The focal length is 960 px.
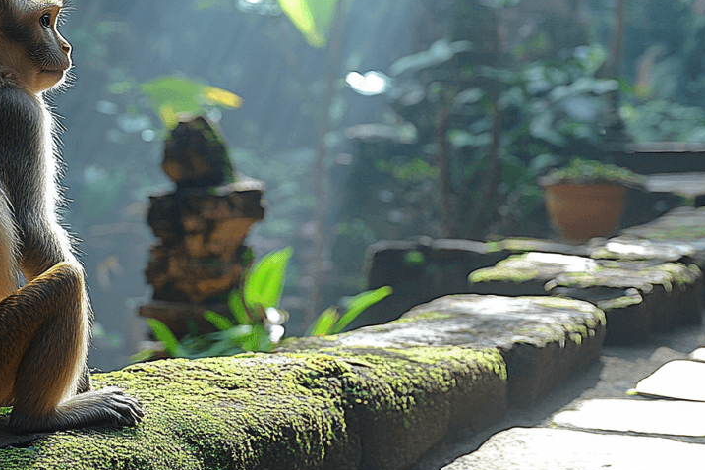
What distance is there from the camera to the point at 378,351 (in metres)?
2.52

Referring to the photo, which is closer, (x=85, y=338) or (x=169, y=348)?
(x=85, y=338)

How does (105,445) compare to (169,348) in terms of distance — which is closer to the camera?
(105,445)

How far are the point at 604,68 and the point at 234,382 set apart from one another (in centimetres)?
1602

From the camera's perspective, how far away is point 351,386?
7.13ft

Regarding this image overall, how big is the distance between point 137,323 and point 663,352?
49.0ft

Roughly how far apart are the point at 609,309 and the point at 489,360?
1201 millimetres

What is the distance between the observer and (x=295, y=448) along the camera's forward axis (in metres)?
1.90

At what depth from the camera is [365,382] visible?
2187 mm

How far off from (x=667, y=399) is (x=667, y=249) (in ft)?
6.49

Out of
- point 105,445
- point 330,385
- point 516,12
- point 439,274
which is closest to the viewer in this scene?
point 105,445

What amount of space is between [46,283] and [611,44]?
19653 mm

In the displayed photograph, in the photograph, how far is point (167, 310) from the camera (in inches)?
235

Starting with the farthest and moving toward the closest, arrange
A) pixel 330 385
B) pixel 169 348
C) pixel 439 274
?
pixel 439 274 > pixel 169 348 > pixel 330 385

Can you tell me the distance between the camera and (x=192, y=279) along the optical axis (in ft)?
19.4

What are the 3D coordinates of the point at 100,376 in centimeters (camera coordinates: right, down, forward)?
(-54, 30, 206)

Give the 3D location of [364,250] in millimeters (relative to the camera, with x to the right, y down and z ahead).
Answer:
(188, 241, 15908)

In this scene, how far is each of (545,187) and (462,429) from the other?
6368 millimetres

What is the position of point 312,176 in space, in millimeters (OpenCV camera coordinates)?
(-901, -1306, 21179)

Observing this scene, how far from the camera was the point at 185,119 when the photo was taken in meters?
6.00

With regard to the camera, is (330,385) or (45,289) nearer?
(45,289)

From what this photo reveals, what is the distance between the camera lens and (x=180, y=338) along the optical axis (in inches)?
239

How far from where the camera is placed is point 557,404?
2.91m
